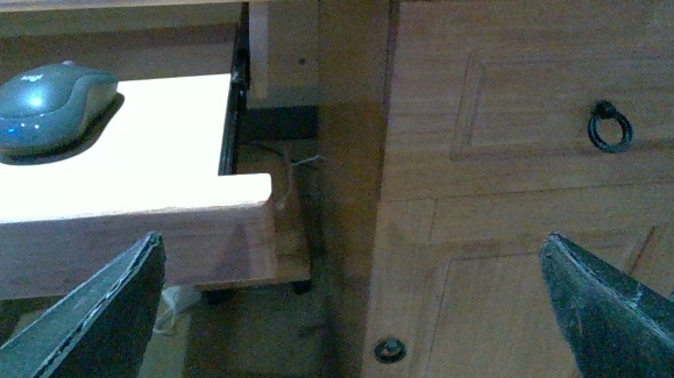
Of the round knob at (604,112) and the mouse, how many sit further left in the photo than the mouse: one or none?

None

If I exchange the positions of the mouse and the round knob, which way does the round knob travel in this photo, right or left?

Left

